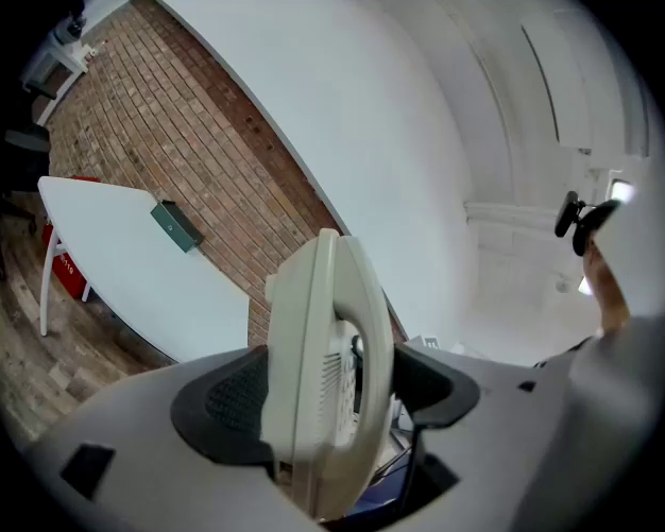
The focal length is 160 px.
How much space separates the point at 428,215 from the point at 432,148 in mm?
554

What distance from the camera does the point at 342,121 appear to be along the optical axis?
0.672 meters

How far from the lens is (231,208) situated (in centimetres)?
71.0

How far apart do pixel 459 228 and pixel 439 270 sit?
52.0 centimetres

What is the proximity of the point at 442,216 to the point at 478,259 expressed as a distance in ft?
4.737

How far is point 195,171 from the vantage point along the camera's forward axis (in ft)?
1.898

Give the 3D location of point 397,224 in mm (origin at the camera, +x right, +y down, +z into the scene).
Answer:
(436, -278, 1012)

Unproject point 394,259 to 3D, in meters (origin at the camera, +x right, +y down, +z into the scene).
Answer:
(0.438, -0.046, 1.090)

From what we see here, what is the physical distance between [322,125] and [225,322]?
0.982 metres

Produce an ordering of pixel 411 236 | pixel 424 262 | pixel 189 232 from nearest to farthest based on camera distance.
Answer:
1. pixel 189 232
2. pixel 411 236
3. pixel 424 262

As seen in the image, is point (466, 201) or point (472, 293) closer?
point (466, 201)

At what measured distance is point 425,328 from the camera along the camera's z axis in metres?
1.655

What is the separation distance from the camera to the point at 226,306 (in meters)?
0.613

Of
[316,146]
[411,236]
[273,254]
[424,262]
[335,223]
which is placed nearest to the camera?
[316,146]

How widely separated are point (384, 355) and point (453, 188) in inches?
69.65

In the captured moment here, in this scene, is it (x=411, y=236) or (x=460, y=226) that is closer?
(x=411, y=236)

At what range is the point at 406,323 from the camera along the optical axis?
55.70 inches

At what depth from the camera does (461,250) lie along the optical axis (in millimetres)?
1549

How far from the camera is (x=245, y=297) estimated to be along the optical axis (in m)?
0.822

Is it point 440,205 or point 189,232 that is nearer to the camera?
point 189,232

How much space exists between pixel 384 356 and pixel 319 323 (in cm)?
3.4

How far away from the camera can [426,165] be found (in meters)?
0.998

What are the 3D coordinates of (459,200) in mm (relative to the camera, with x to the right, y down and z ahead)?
(1269, -664, 1300)
